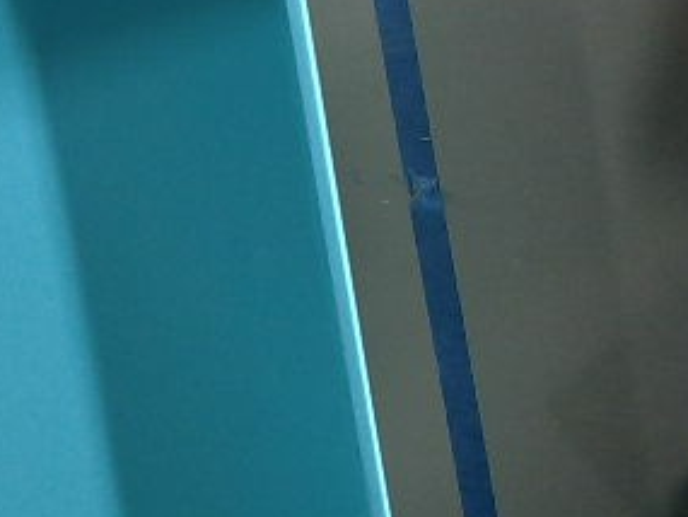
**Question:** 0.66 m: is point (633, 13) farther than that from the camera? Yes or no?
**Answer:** No.

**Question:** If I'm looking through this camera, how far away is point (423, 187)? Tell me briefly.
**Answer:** Roughly 0.328 m from the viewpoint.

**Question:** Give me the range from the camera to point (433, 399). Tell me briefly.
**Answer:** It's roughly 0.337 m from the lens.

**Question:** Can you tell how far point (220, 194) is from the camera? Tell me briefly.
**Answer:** The camera is 0.328 m from point (220, 194).

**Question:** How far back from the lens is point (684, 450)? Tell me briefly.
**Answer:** 0.339 m from the camera.

